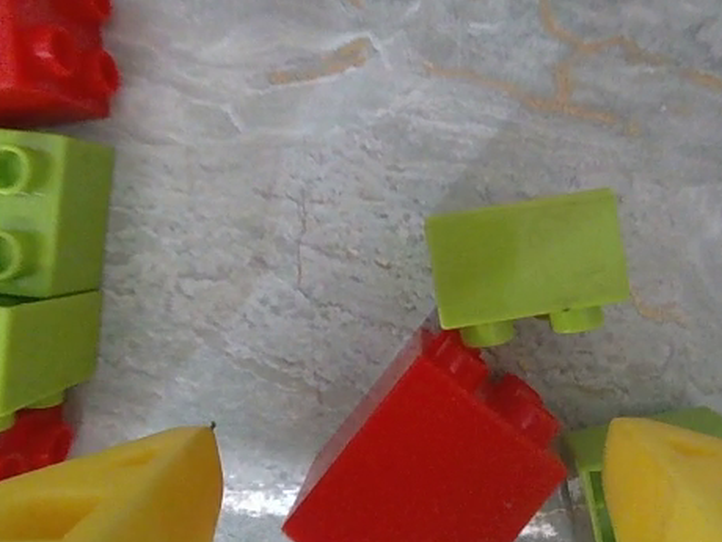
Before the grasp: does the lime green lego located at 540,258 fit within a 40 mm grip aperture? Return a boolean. true
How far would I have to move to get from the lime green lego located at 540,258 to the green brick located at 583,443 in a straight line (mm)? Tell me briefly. Roughly 46 mm.
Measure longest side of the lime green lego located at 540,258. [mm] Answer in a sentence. I make the lime green lego located at 540,258 about 32 mm.
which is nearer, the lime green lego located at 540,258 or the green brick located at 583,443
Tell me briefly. The lime green lego.
